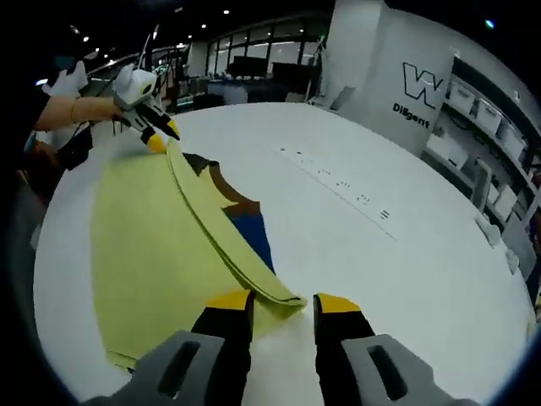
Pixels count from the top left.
Q1. Estimate the camera's range to the spot at 348,178.
A1. Around 307 mm

Q2. Estimate the camera's range to the spot at 229,117.
A2. Around 504 mm

Q3. Estimate the camera's range to the spot at 306,356.
A3. Around 106 mm

Q4. Estimate the camera's range to the spot at 232,100.
A4. Around 1899 mm

Q5. Estimate the camera's range to the spot at 199,269.
A5. Around 140 mm

Q6. Estimate the camera's range to the spot at 361,86.
A6. Around 1602 mm

